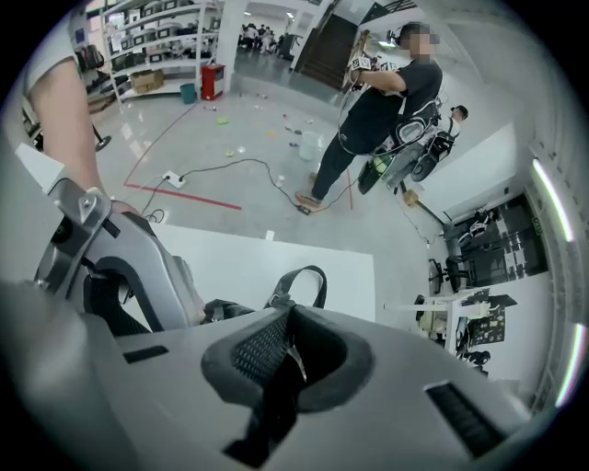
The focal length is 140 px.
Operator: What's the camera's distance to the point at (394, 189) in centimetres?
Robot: 205.8 cm
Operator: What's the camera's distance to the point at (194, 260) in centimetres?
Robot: 24.6 cm
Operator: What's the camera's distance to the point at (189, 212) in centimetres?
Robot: 98.7 cm
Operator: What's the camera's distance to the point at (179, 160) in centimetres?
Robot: 105.6 cm
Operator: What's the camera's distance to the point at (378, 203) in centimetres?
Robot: 181.8 cm
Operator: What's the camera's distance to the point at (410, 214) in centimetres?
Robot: 211.2 cm
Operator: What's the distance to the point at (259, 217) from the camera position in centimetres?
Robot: 117.9 cm
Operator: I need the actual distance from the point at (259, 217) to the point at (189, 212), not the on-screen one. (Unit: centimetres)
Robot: 59.7 cm
